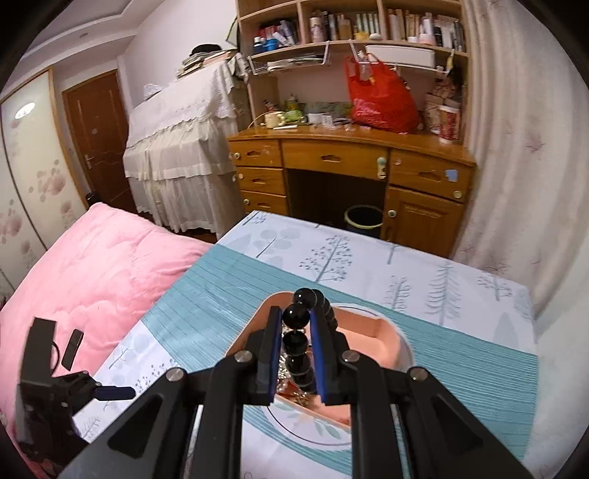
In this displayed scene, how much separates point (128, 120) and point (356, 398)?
3740 millimetres

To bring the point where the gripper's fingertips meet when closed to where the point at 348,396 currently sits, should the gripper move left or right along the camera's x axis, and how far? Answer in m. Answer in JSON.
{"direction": "right", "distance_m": 0.017}

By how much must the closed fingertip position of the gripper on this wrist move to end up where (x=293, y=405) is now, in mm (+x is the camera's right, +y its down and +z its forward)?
(-3, 115, 60)

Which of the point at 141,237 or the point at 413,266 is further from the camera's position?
the point at 141,237

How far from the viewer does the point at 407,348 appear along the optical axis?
0.253 metres

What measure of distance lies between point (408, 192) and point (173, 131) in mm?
1450

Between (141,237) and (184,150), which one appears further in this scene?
(184,150)

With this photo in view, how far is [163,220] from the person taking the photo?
5.802 feet

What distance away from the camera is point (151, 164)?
1.422 meters

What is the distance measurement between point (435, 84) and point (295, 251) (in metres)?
1.209

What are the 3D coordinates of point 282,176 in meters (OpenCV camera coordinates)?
(-0.067, -0.386, 1.078)

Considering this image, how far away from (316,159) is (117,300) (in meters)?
0.950

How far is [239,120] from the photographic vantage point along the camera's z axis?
46.26 inches

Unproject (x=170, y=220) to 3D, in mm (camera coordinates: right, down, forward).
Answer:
(-1035, -279, 1654)

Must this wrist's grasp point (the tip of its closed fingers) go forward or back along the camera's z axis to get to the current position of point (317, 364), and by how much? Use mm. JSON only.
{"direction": "back", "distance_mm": 45}

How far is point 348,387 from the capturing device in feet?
0.226

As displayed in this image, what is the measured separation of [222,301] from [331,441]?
26.6cm

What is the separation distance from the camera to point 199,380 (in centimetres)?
6.9

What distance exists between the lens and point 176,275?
600 millimetres

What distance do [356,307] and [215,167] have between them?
1.195 m

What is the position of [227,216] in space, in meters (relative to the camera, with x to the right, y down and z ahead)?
(-0.435, -0.241, 1.385)

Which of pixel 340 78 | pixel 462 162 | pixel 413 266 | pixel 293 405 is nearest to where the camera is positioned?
pixel 293 405

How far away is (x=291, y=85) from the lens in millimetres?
1187

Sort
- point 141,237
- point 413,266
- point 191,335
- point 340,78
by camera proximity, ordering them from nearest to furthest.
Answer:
point 191,335, point 413,266, point 141,237, point 340,78

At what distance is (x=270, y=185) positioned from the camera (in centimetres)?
114.9

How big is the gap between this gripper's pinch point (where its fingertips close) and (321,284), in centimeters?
23.1

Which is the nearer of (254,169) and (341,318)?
(341,318)
